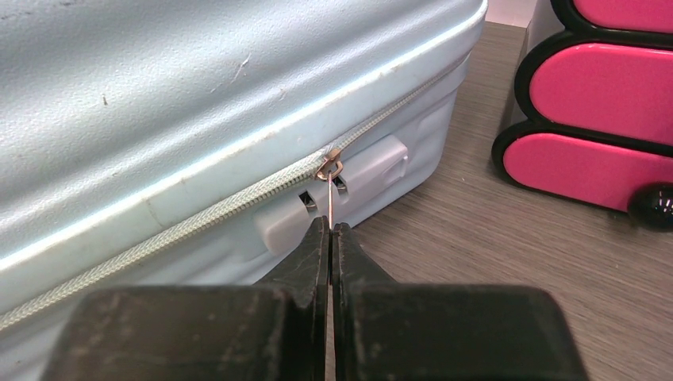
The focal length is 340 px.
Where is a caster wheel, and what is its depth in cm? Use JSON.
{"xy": [651, 202], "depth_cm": 20.0}
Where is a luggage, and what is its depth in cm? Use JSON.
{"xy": [181, 105], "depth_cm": 11.3}
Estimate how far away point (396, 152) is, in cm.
18.0
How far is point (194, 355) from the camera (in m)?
0.031
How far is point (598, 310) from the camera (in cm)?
20.2
